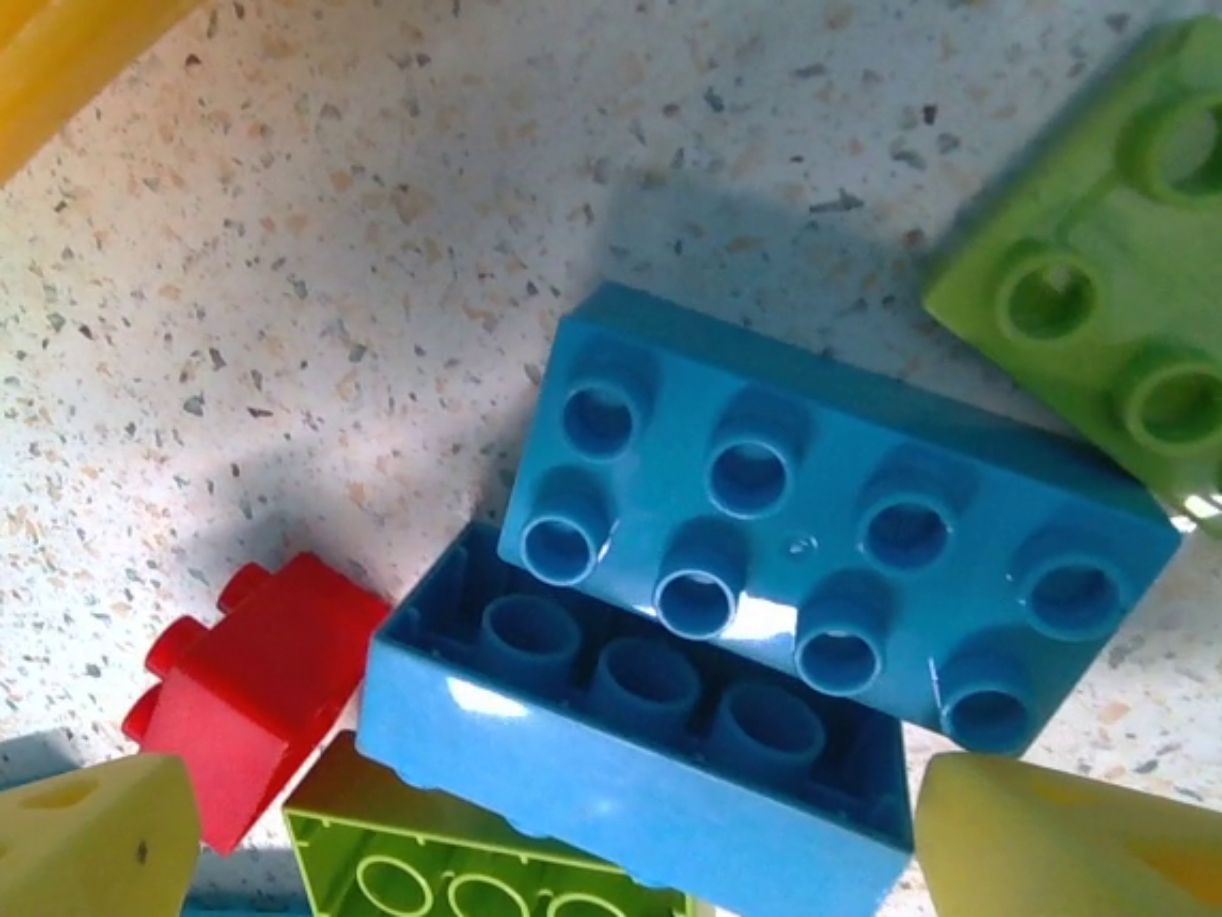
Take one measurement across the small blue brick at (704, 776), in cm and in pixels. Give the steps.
Real size ~ 6.3 cm
Endpoints: (385, 623), (899, 870)
Size in pixels = sqrt((899 - 385)**2 + (870 - 623)**2) = 570 px
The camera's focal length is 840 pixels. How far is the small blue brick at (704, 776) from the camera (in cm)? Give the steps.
Depth = focal length * real size / size in pixels = 840 * 6.3 / 570 = 9.3 cm
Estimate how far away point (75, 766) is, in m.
0.183
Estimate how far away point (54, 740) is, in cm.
18.1
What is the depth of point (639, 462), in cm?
9.1
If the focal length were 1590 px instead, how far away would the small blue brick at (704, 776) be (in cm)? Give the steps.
Depth = focal length * real size / size in pixels = 1590 * 6.3 / 570 = 17.6 cm
